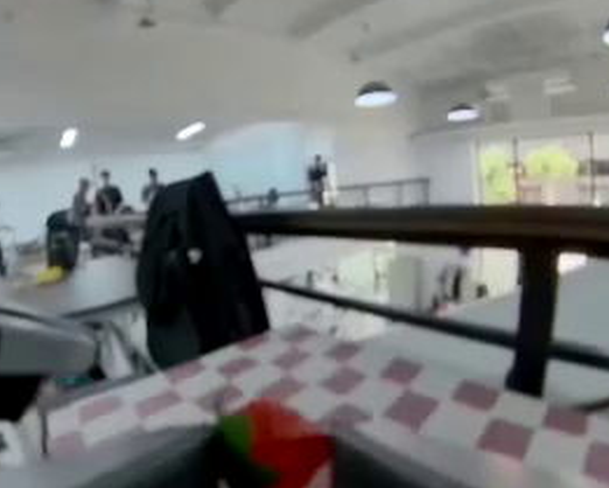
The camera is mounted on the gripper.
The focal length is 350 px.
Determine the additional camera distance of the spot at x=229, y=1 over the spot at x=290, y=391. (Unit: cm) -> 318.1 cm
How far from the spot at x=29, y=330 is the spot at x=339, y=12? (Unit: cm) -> 520.9 cm
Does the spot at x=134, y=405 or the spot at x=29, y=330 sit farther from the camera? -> The spot at x=134, y=405
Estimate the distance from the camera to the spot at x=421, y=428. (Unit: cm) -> 44.8 cm
